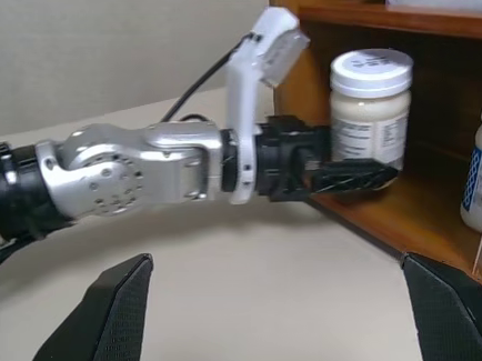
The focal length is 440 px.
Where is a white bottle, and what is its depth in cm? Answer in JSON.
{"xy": [371, 80], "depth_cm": 28.0}
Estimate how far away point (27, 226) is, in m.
0.269
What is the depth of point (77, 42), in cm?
83.6
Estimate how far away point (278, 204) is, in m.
0.389
